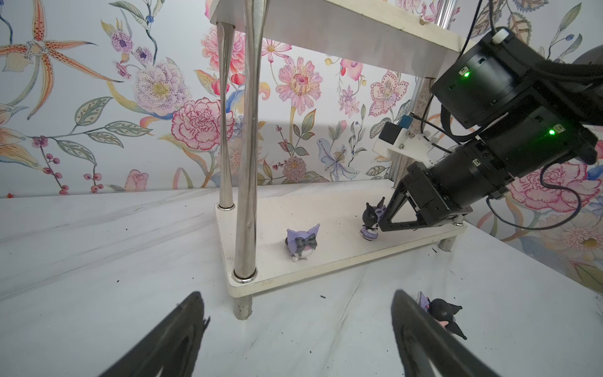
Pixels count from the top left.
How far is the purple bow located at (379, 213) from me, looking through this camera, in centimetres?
I'd estimate 33.8 cm.
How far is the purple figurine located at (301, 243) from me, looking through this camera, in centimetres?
I'd estimate 27.2 cm.
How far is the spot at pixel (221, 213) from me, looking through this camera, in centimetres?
I'd estimate 37.1 cm.
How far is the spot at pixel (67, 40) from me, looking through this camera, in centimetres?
I'd estimate 41.9 cm.
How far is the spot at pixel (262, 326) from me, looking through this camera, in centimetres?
I'd estimate 27.3 cm.
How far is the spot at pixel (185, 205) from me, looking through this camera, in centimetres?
I'd estimate 49.6 cm.
